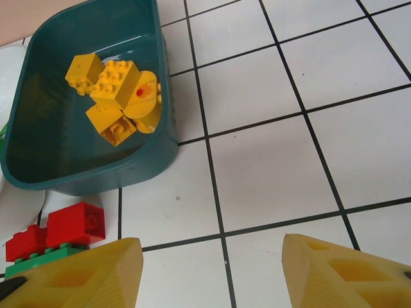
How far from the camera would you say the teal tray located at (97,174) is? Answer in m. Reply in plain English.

0.198 metres, roughly.

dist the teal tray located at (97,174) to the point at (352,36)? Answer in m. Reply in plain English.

Looks like 0.291 metres.

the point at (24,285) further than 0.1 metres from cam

no

